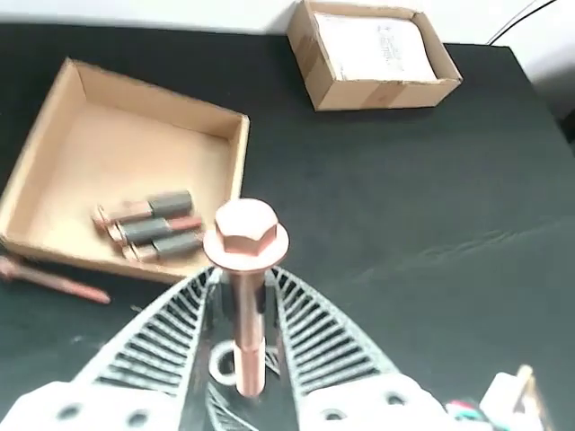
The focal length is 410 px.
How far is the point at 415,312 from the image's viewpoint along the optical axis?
1.310 feet

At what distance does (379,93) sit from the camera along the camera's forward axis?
1.572 feet

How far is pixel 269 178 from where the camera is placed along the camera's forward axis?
1.333 feet

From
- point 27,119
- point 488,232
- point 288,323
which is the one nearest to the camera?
point 288,323

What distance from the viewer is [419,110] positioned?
0.532m

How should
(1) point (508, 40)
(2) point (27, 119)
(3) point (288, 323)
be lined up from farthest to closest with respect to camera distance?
1. (1) point (508, 40)
2. (2) point (27, 119)
3. (3) point (288, 323)

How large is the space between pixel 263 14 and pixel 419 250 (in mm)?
321

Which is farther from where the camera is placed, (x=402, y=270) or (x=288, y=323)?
(x=402, y=270)

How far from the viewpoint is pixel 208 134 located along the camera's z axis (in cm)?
39.7

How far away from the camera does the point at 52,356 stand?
0.918 feet

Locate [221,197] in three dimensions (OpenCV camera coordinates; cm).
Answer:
(-5.3, -1.2, 37.4)

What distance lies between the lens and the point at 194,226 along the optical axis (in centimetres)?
34.8

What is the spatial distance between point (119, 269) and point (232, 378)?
11.9 cm

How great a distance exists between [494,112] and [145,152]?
492 millimetres

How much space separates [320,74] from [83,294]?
0.324 m

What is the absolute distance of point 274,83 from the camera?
1.521ft

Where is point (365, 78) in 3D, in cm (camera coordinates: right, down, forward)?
(9.6, -14.6, 45.4)

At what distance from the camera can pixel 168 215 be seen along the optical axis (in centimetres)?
34.2

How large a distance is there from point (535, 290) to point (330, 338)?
469 mm

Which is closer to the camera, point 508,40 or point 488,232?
point 488,232

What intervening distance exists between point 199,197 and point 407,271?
0.222m

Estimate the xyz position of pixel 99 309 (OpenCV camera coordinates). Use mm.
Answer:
(-132, 73, 302)
